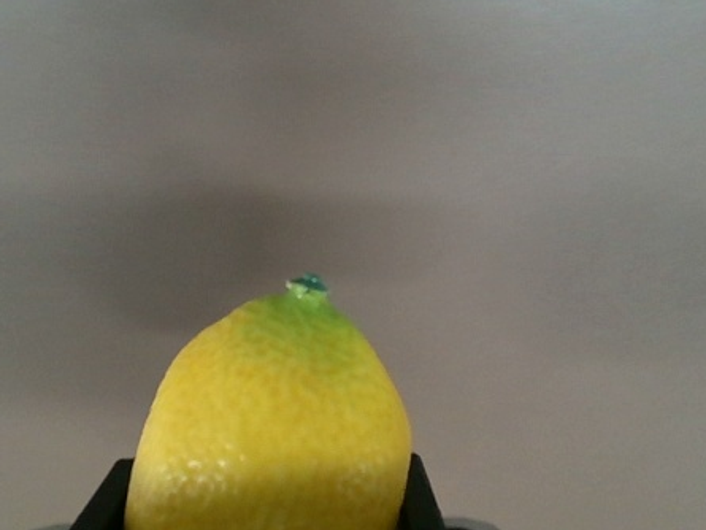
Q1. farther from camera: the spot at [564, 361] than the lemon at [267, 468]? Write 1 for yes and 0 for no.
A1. 1

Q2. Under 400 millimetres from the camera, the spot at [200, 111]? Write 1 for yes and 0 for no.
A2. 1

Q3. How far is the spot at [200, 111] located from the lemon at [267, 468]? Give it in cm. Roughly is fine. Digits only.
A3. 19

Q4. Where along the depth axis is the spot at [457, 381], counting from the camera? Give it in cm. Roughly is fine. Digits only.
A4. 31

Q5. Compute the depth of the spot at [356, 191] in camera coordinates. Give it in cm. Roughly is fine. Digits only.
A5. 27

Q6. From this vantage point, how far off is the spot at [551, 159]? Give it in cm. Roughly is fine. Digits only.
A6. 26

